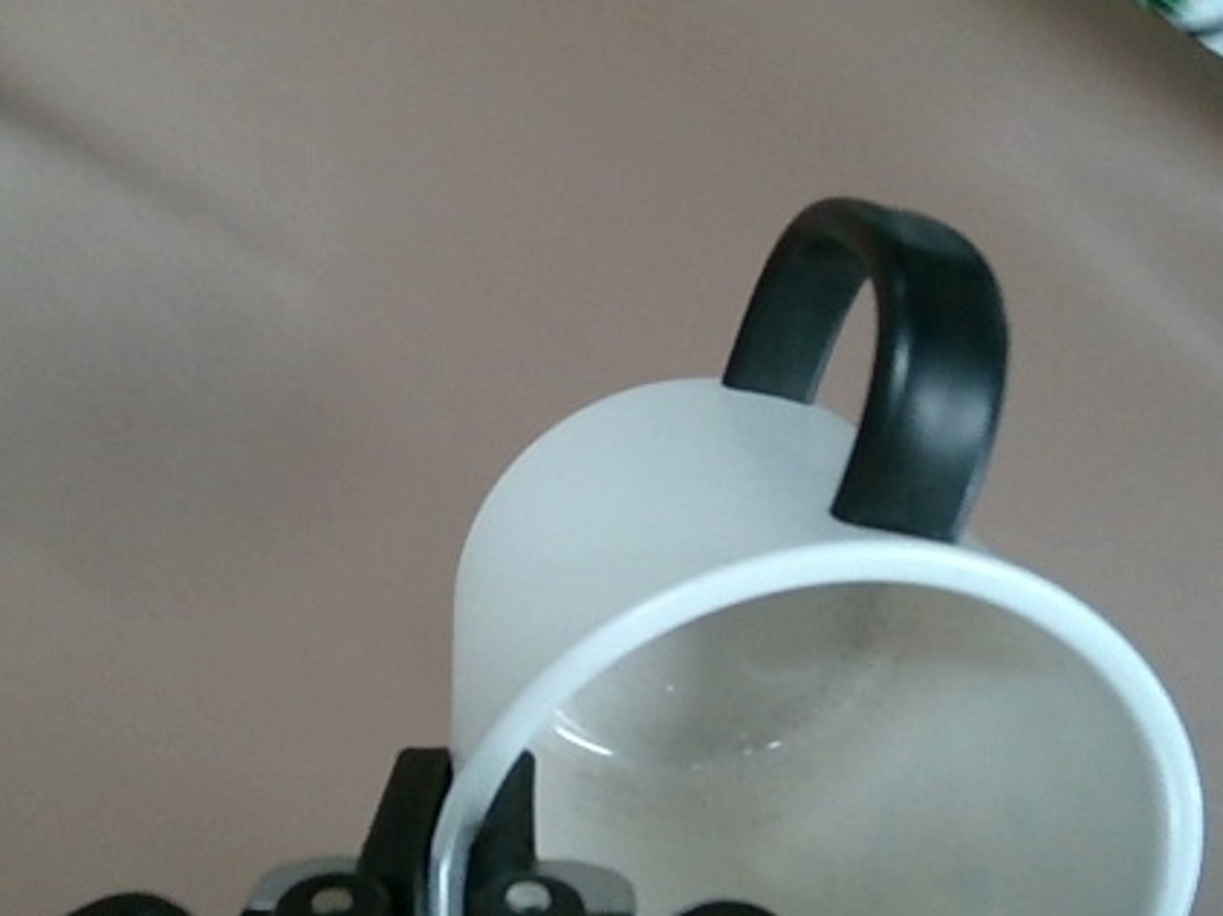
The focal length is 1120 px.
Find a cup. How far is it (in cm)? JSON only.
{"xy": [787, 700], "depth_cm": 21.3}
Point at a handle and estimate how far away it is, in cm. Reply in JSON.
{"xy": [941, 339], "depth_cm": 12.5}
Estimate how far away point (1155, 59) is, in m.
0.482
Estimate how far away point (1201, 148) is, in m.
0.483
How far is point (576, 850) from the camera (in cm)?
20.4
